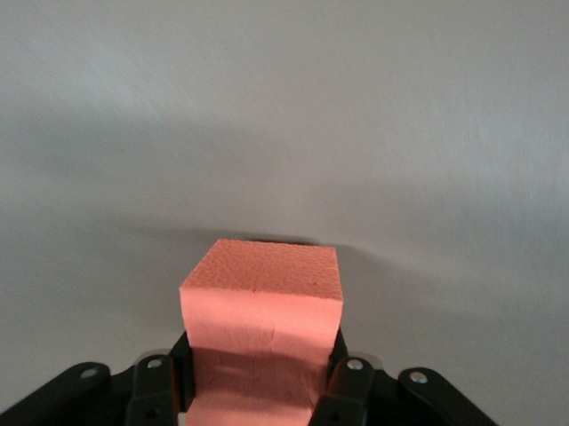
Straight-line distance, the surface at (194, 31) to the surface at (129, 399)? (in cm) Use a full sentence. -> The distance separating the surface at (194, 31) and the surface at (129, 399) is roughly 16.6 centimetres.
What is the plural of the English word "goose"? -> The plural of "goose" is "geese".
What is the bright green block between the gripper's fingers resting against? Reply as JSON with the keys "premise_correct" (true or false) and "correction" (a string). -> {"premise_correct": false, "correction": "The block between the fingers is not green; it is a salmon pink or orange-pink colour."}
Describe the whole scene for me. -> A salmon-pink block sits between two black gripper fingers at the bottom of the view. Behind it is a plain grey surface with a soft sheen and some blurry darker patches. Nothing else is in view.
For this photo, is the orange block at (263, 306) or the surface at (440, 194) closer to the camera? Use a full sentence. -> In the depth comparison of the orange block at (263, 306) and the surface at (440, 194), the closer one is the orange block at (263, 306).
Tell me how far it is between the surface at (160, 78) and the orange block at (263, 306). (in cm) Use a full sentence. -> The straight-line distance between the surface at (160, 78) and the orange block at (263, 306) is 13.4 centimetres.
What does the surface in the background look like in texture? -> Smooth, with faint brushed streaks
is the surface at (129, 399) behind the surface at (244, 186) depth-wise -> no
